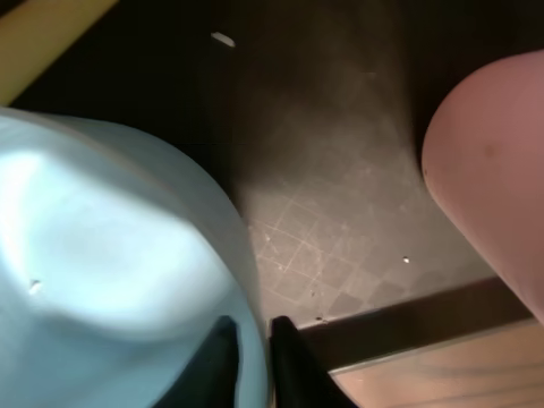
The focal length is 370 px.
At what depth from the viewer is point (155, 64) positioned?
0.12 meters

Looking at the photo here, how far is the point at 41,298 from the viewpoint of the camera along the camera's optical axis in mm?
129

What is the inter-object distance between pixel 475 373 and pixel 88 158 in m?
0.19

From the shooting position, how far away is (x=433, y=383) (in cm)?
17.4

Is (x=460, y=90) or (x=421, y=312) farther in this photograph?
(x=421, y=312)

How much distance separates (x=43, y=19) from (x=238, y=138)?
68 mm

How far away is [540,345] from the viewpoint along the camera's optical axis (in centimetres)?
17.0

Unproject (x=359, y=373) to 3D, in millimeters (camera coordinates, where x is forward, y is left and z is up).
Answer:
(168, -39, -76)

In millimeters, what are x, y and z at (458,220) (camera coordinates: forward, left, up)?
(111, -54, -5)

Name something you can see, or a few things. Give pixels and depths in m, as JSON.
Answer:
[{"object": "white bowl", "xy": [54, 249], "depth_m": 0.125}, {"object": "pink cup", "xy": [519, 194], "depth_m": 0.076}]

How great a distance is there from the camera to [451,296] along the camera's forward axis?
0.15m

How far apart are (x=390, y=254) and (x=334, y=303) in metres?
0.03

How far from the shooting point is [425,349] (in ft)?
0.51

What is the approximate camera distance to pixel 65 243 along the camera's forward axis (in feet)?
0.41

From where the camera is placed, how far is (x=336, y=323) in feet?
0.52

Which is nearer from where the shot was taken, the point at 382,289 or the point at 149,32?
the point at 149,32

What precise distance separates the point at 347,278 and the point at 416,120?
6.5 cm

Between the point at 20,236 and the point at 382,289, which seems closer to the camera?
the point at 20,236
